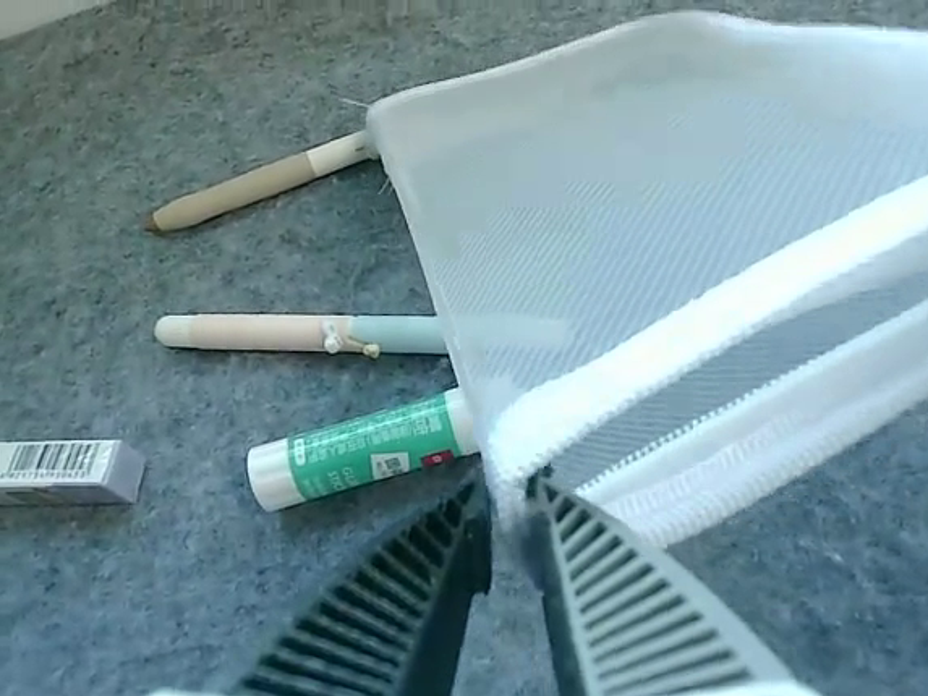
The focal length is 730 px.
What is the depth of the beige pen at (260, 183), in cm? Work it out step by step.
Physical size ≈ 8.6 cm
Opposite edges: (151, 224), (371, 142)
Size in pixels = sqrt((371 - 151)^2 + (224 - 142)^2) = 235 px
Distance from the camera = focal length * physical size / size in pixels = 730 * 8.6 / 235 = 26.7 cm
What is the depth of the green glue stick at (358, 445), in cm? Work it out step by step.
Physical size ≈ 1.8 cm
Opposite edges: (351, 420), (369, 480)
Size in pixels = sqrt((369 - 351)^2 + (480 - 420)^2) = 63 px
Distance from the camera = focal length * physical size / size in pixels = 730 * 1.8 / 63 = 20.9 cm
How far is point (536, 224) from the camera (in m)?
0.219
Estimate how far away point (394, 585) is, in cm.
9.9
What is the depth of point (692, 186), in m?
0.212
